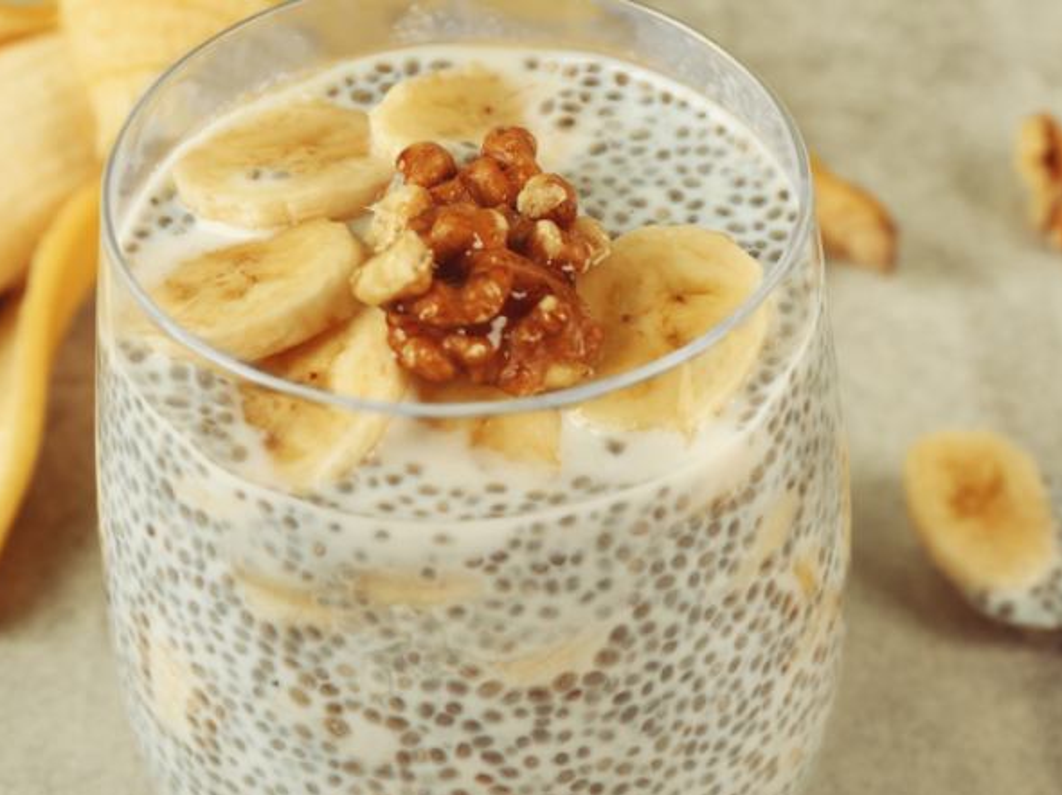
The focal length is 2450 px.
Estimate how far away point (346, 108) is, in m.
0.290
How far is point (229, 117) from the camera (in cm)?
28.8
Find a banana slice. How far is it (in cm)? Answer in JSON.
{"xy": [265, 290], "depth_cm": 25.8}
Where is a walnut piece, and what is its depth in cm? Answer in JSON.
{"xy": [485, 268], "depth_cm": 25.6}
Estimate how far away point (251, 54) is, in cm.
28.8
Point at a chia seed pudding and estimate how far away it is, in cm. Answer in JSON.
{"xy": [488, 598], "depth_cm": 25.4}
